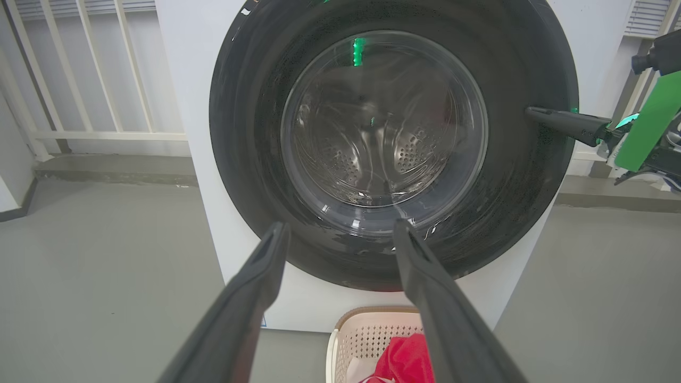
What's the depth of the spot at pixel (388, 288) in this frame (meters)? 0.456 meters
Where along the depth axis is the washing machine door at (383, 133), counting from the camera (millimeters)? 403 millimeters
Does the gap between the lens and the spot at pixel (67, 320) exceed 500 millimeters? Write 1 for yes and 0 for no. 1
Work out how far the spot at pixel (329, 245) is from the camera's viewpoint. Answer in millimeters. 434 millimeters
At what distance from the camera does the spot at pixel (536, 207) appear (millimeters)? 357 millimeters
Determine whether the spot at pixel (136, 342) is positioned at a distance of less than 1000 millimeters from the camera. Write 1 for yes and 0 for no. 1
